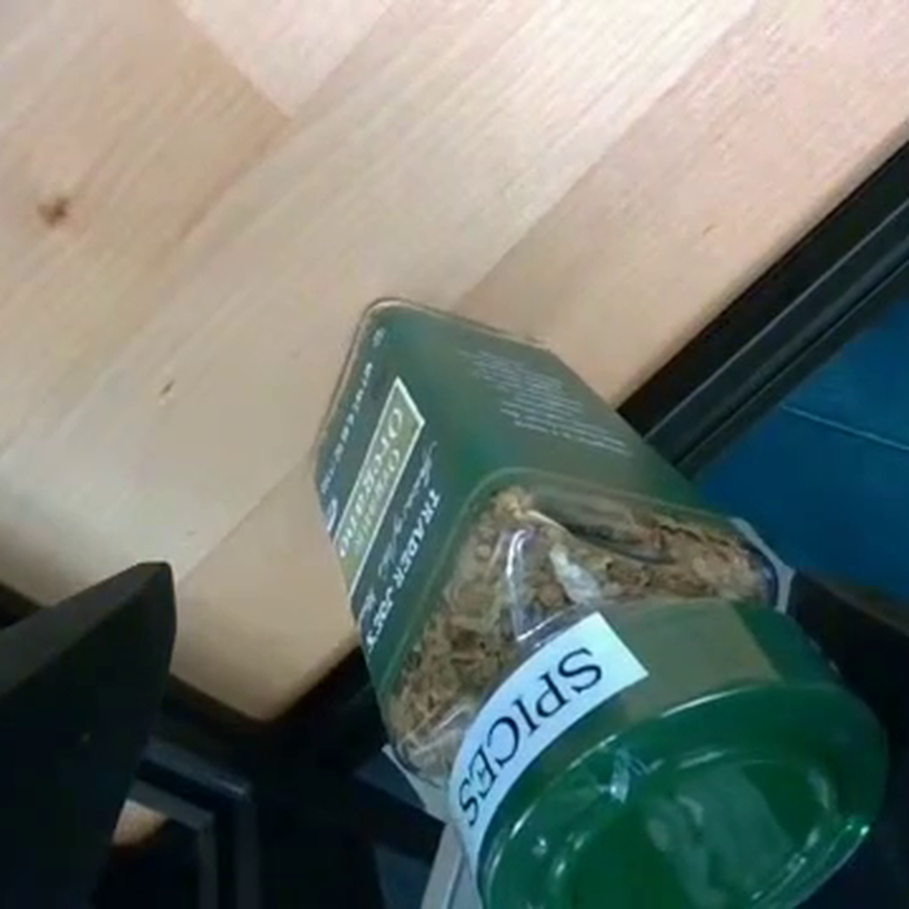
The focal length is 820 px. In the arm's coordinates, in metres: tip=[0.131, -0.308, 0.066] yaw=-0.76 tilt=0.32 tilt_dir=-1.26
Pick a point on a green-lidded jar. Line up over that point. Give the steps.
Green-lidded jar: at (584, 607)
Spot straight below the gripper: (461, 605)
Offset right in the picture ≈ 0.004 m
Offset up in the picture ≈ 0.016 m
Picture right, in the arm's axes = (cos(yaw), sin(yaw)) = (cos(-0.76), sin(-0.76)) = (0.725, -0.689)
Picture up, in the arm's axes = (-sin(yaw), cos(yaw)) = (0.689, 0.725)
Move = offset right * picture right + offset up * picture up = 0.004 * (0.725, -0.689) + 0.016 * (0.689, 0.725) = (0.014, 0.009) m
Target = tip + move = (0.131, -0.308) + (0.014, 0.009) = (0.145, -0.299) m
Length of the move = sqrt(0.014^2 + 0.009^2) = 0.017 m
Lined up before moving (within 0.02 m)? 0.017 < 0.02, so yes
